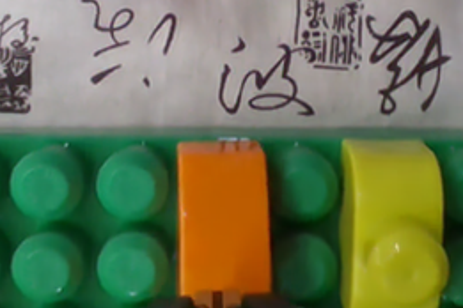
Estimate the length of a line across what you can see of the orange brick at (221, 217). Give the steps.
True size ≈ 3.1 cm
Opposite edges: (180, 218), (269, 217)
Apparent size = √((269 - 180)² + (218 - 217)²) = 89 px
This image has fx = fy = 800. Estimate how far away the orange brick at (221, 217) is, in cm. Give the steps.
Distance from the camera = focal length · true size / apparent size = 800 · 3.1 / 89 = 27.9 cm
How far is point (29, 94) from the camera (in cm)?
32.8
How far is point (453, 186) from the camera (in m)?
0.30
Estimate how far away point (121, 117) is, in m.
0.33
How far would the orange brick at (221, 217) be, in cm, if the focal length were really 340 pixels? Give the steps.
Distance from the camera = focal length · true size / apparent size = 340 · 3.1 / 89 = 11.8 cm
